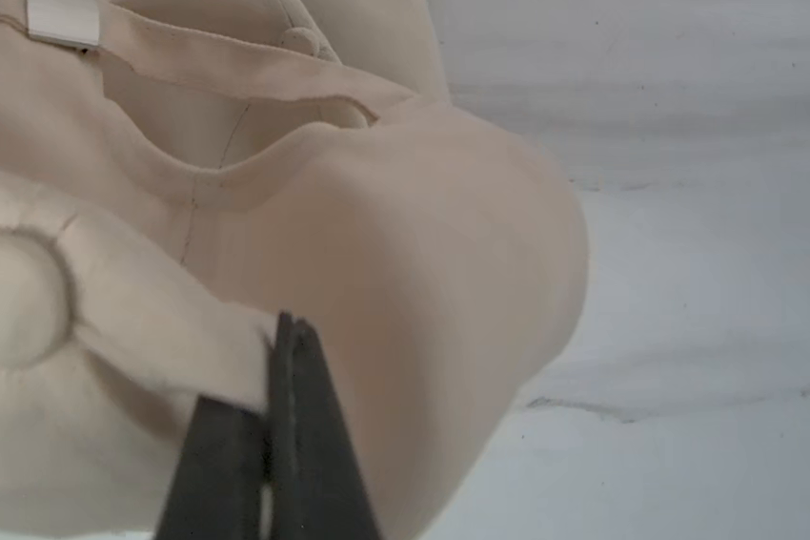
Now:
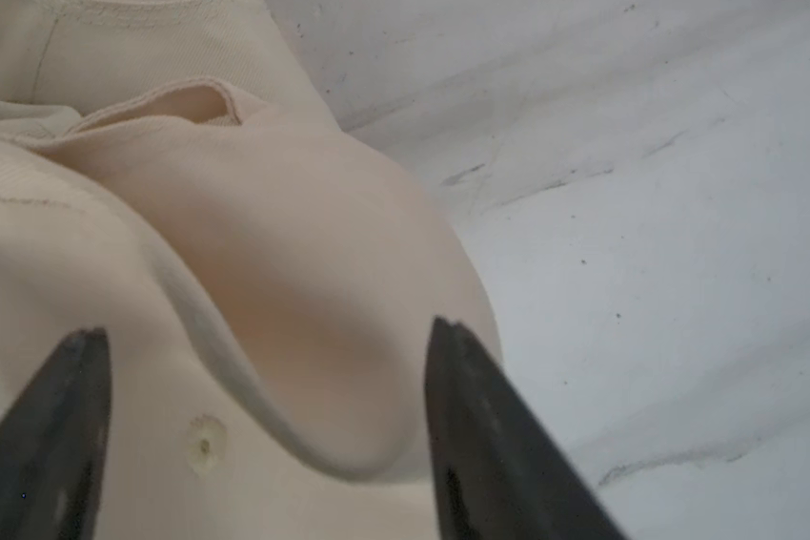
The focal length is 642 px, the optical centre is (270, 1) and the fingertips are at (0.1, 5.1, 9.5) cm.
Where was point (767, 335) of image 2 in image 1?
[671, 343]
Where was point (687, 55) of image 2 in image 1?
[669, 133]
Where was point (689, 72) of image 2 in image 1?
[667, 145]
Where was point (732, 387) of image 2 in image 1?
[638, 370]
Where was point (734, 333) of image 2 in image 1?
[649, 333]
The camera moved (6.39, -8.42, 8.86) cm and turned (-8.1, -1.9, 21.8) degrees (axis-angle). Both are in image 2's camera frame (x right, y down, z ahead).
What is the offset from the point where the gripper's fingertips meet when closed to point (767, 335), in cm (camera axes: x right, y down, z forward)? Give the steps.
Same point in image 1: (671, 343)
Lens distortion: small
Corrected for the turn = (671, 343) rotated by (8.1, 1.9, -21.8) degrees = (762, 74)
Shift in y = 74 - 335 = -261 px
Pixels from centre = 74 - 1 = 73 px
Depth = (focal length * move down - pixels from centre * move ahead) / shift = (642 * (-8.42) - 73 * 8.86) / (-261) = (-5405.64 - 646.78) / (-261) = -6052.42 / (-261) = 23.2 cm
Right of the camera ≈ 18.1 cm
Down from the camera ≈ 11.3 cm
Offset = (right, down, depth) - fingertips = (18.1, 11.3, 23.2) - (0.1, 5.1, 9.5) = (18.0, 6.2, 13.7) cm
Would closing now pinch that exact spot? no
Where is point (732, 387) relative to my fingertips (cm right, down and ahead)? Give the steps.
Same point in image 1: (638, 370)
Lens distortion: small
Corrected for the turn = (638, 370) rotated by (8.1, 1.9, -21.8) degrees = (738, 109)
Shift in y = 109 - 387 = -278 px
Pixels from centre = 109 - 1 = 108 px
Depth = (focal length * move down - pixels from centre * move ahead) / shift = (642 * (-8.42) - 108 * 8.86) / (-278) = (-5405.64 - 956.88) / (-278) = -6362.52 / (-278) = 22.9 cm
Right of the camera ≈ 16.6 cm
Down from the camera ≈ 12.9 cm
Offset = (right, down, depth) - fingertips = (16.6, 12.9, 22.9) - (0.1, 5.1, 9.5) = (16.5, 7.8, 13.4) cm
Would closing now pinch that exact spot? no
